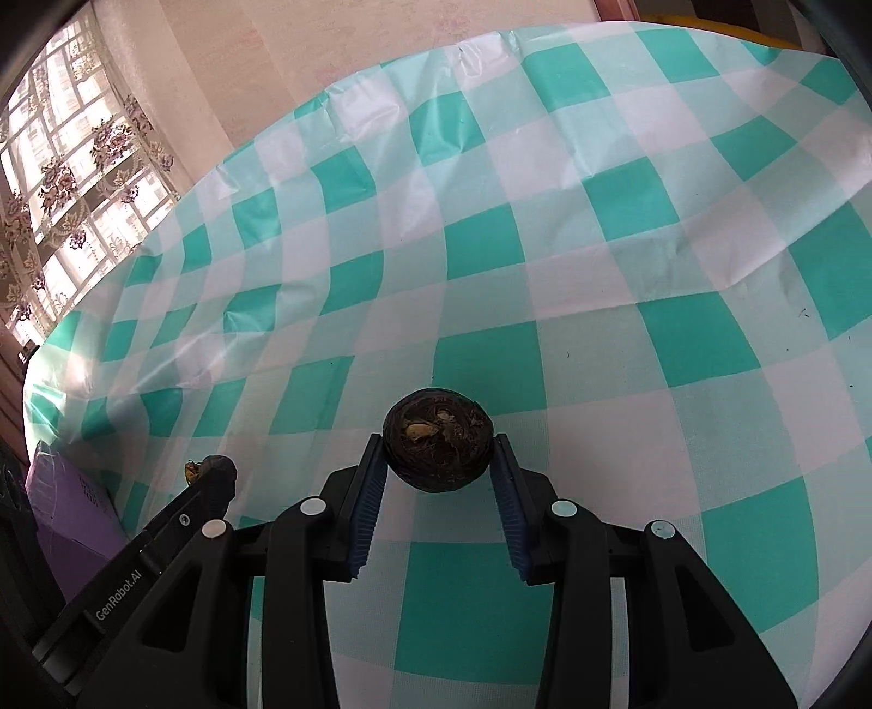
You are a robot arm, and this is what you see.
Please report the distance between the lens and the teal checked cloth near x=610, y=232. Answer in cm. It's roughly 18.7 cm from the lens.
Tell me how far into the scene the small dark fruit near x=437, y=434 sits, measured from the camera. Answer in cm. Somewhere near 11.0 cm.
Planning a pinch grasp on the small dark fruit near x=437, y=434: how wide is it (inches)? My estimate is 1.5 in.
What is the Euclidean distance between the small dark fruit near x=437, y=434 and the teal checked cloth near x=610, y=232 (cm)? Roughly 17.4 cm in a straight line.
